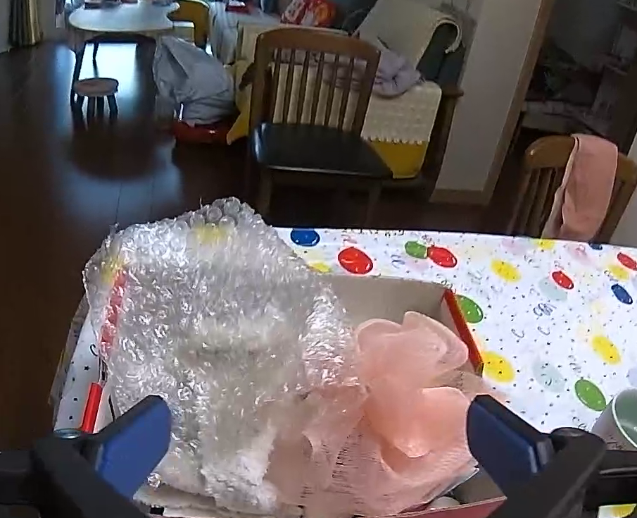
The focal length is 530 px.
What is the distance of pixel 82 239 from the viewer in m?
1.777

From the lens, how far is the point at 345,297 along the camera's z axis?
43.9 cm

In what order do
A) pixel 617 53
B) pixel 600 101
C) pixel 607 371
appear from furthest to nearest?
pixel 600 101
pixel 617 53
pixel 607 371

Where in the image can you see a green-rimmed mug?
(629,418)

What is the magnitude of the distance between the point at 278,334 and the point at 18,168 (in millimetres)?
2328

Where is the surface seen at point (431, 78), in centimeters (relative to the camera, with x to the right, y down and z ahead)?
(47.6, -76.2, 210.4)

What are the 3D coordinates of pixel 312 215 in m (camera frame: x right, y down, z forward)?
(-0.022, -0.168, 2.029)

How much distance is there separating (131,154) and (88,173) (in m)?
0.271

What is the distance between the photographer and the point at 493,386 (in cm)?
50.0

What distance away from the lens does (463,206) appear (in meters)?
2.433

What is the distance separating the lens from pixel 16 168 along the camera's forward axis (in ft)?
6.979

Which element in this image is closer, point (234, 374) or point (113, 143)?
point (234, 374)

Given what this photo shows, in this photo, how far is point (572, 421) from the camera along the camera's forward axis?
18.58 inches

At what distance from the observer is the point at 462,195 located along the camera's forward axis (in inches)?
96.52

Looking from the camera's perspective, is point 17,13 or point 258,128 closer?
point 258,128

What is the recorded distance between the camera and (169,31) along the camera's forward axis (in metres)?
2.853

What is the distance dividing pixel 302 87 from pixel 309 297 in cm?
164.8

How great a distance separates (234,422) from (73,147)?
2.468 m
